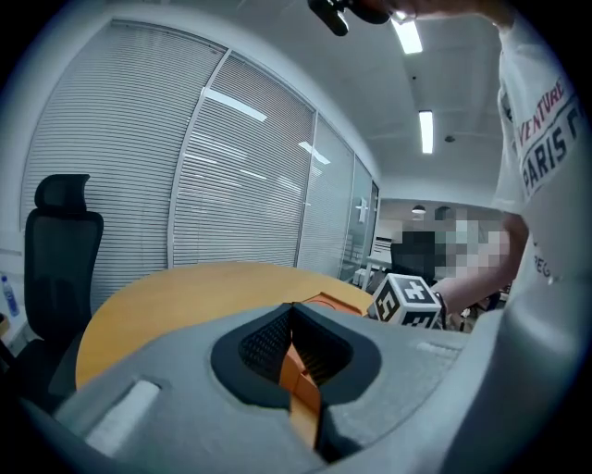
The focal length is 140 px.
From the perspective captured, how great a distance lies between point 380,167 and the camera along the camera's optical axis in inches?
136.33

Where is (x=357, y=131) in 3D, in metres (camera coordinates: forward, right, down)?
(2.207, 1.224, -2.008)

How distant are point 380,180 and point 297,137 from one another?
350.8 cm

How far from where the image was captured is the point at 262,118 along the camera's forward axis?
927 millimetres

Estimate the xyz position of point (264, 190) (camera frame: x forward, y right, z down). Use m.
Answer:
(1.071, -0.242, -0.361)

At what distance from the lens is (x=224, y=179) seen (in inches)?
33.07

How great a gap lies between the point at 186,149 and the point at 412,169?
16.590 feet

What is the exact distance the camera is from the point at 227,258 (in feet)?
3.093

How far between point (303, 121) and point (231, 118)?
814 mm

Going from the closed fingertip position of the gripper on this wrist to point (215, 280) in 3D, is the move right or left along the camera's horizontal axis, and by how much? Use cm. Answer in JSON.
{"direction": "left", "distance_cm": 35.5}

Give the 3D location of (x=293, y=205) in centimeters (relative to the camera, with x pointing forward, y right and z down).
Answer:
(132.5, -0.7, -29.2)

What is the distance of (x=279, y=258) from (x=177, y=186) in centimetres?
99.4

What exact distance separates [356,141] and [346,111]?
0.573m

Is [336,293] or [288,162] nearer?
[336,293]

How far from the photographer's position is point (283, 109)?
3.423 ft

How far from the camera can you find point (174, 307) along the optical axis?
0.310 meters

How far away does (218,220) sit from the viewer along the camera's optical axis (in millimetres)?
865

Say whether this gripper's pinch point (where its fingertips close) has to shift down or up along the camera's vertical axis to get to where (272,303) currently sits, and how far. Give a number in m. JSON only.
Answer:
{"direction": "down", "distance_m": 0.188}

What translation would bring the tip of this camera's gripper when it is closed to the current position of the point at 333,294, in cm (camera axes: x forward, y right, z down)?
(48.0, 16.8, 21.6)

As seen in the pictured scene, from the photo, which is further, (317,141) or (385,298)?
(317,141)

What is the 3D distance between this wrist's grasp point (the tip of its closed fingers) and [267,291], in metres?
0.490

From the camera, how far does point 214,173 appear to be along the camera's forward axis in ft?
2.582

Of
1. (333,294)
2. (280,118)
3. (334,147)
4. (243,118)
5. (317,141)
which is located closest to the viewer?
(333,294)

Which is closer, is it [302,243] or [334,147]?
[302,243]

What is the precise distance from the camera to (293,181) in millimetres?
1278

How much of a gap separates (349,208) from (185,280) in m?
2.289

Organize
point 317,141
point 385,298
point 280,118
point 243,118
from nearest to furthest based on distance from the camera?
point 385,298
point 243,118
point 280,118
point 317,141
